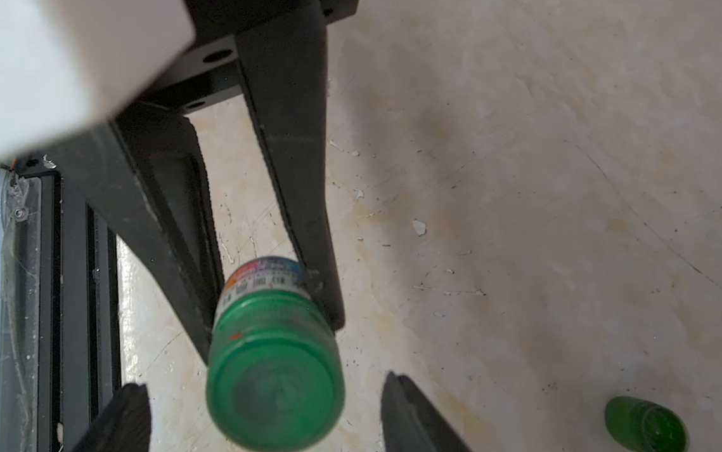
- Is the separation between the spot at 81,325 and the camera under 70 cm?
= Yes
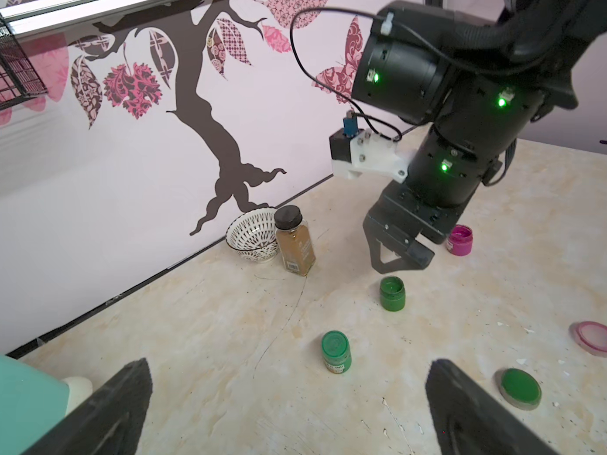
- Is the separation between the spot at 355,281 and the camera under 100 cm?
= Yes
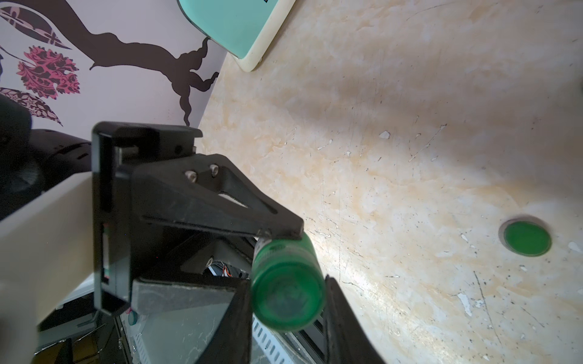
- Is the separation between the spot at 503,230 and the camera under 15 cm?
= No
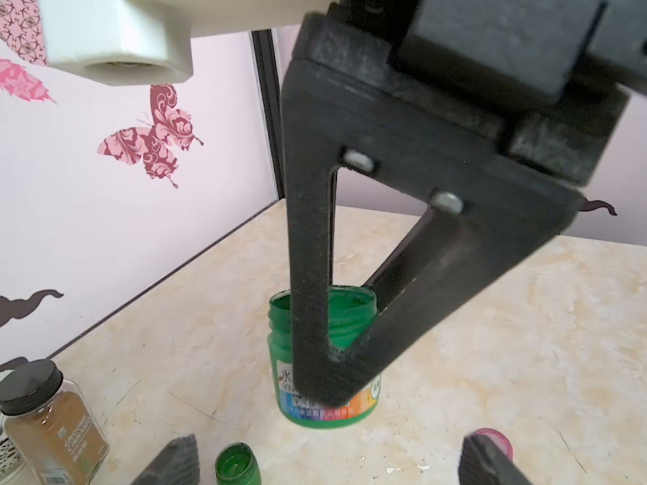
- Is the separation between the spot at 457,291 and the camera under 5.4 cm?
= No
